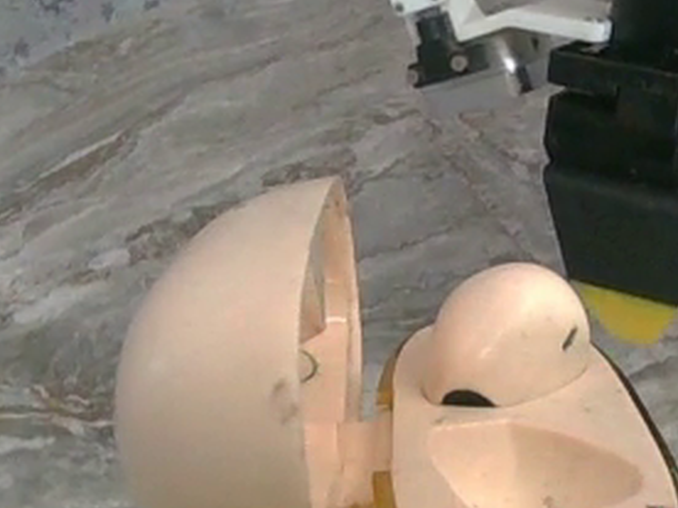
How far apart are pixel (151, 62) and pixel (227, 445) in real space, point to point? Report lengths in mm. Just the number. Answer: 547
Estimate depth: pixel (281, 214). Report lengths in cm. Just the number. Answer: 8.1
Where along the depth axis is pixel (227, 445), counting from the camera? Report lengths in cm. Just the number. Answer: 6.9
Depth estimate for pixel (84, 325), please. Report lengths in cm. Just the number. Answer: 41.9
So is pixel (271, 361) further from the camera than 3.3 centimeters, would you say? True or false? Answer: true
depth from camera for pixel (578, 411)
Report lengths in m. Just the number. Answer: 0.074
